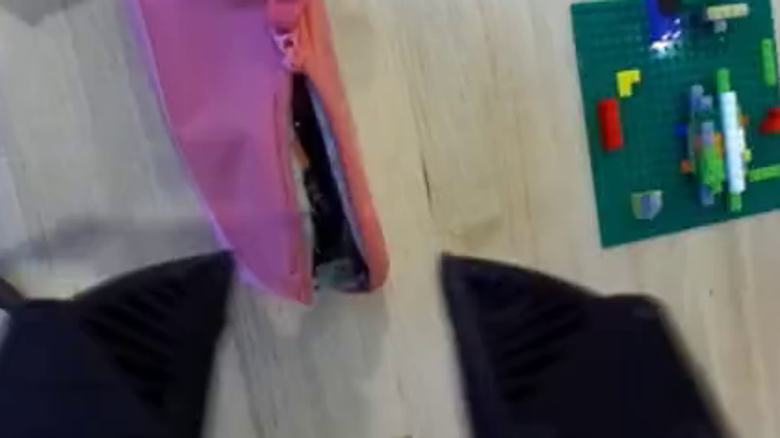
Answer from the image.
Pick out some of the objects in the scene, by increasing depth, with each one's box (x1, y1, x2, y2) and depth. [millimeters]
- red lego brick: [598, 98, 624, 150]; 437 mm
- yellow lego brick: [617, 69, 641, 98]; 445 mm

